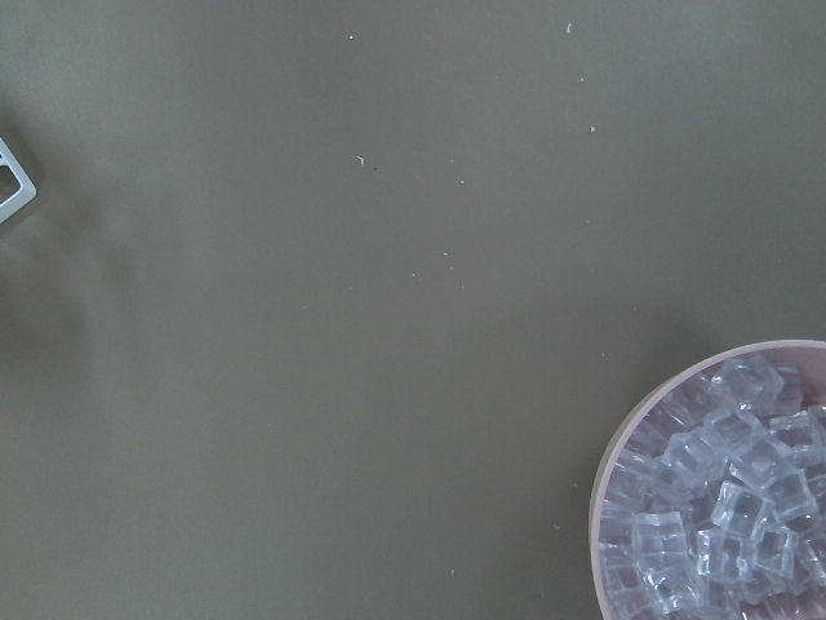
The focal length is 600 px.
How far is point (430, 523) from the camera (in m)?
0.380
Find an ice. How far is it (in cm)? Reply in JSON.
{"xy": [741, 509], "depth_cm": 31.2}
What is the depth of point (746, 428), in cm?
30.9
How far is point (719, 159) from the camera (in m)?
0.390
